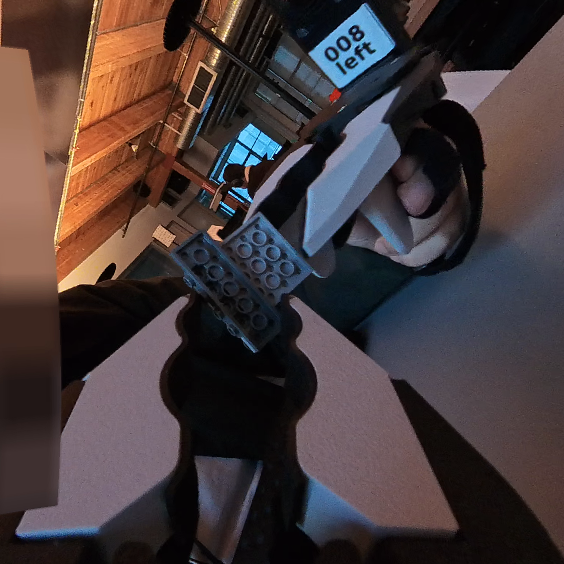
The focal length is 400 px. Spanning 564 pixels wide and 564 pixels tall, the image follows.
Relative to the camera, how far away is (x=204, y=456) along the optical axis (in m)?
0.369

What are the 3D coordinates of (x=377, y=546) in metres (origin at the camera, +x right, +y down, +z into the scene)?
(0.015, 0.042, 0.060)

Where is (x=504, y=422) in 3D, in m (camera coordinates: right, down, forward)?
(0.099, 0.065, 0.187)

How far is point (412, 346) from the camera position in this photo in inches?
11.78

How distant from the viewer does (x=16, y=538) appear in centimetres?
5.4

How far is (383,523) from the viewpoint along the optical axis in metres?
0.061

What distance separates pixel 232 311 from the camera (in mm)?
151

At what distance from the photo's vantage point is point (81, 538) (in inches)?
2.17

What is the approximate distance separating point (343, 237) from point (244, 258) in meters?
0.084

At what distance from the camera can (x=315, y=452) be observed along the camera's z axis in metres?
0.073

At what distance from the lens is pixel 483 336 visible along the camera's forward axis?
0.239 metres

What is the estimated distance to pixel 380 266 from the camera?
35.1cm

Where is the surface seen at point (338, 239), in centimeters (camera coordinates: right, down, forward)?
(2.9, -2.1, 22.7)

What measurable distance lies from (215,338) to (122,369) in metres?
0.367
